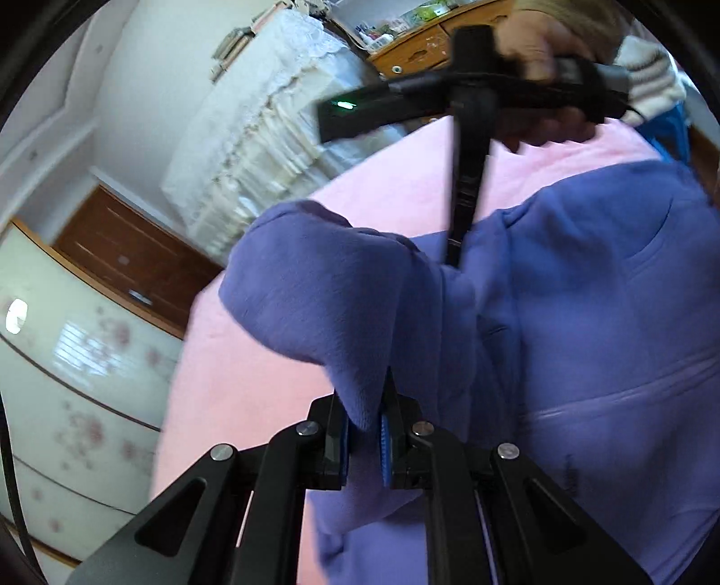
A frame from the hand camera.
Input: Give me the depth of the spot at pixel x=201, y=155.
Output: Depth: 133 centimetres.
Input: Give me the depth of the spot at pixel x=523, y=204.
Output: Depth: 26 centimetres.
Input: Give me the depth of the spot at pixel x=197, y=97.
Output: Depth: 119 centimetres.
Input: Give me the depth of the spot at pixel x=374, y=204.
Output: Depth: 51 centimetres.
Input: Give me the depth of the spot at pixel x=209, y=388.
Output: Depth: 71 centimetres.
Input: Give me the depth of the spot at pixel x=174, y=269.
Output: Depth: 244 centimetres.
